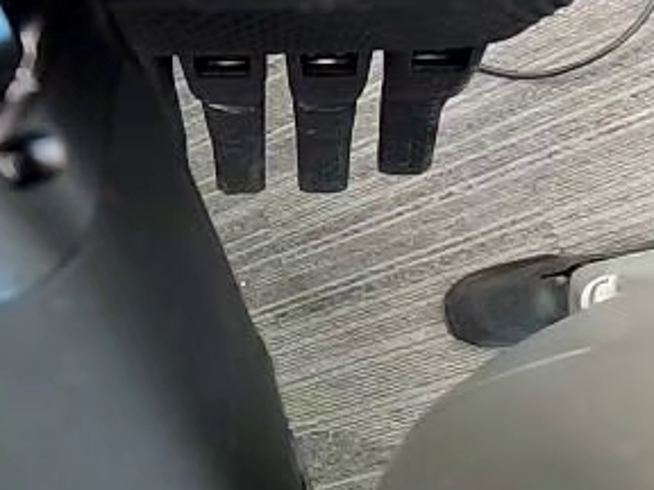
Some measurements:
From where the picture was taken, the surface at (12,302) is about 4.5 cm away.
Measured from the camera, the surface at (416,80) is 12.8 cm away.
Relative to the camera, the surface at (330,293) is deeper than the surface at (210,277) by 60.2 cm.
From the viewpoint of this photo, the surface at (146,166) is 5.7 cm away.
